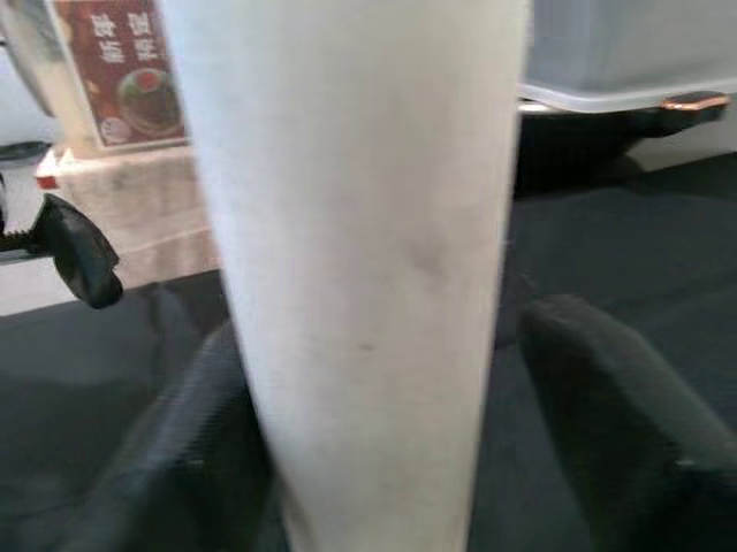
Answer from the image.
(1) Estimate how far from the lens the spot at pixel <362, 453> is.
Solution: 0.066 m or so.
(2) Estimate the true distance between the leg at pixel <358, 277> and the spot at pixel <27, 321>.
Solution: Best guess: 0.381 m.
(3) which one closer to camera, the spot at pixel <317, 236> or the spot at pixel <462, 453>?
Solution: the spot at pixel <317, 236>
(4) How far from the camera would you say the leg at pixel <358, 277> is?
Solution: 0.056 m, roughly.
